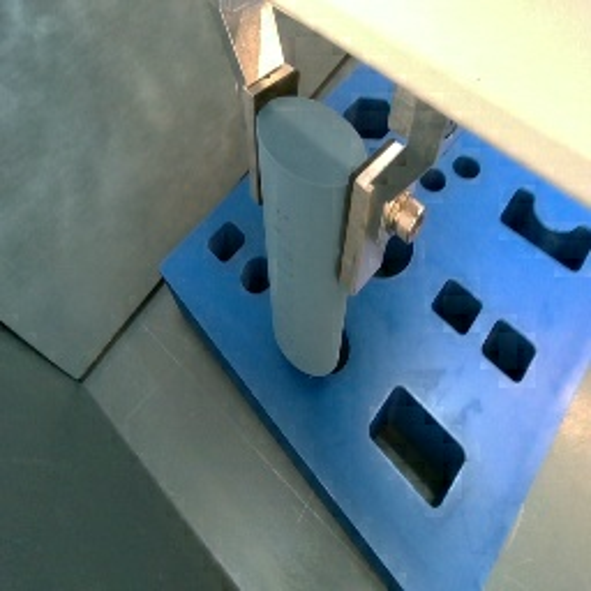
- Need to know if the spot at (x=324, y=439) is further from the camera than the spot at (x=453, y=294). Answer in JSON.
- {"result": false}
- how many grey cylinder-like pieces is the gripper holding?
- it's holding one grey piece.
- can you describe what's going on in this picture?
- a gripper with metal fingers is holding a smooth grey peg over a blue board. the board has cutouts in different shapes, and it sits on a grey surface with dark panels nearby.
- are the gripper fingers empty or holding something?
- holding something
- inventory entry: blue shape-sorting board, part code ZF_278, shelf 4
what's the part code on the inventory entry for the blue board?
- ZF_278
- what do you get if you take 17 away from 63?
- 46
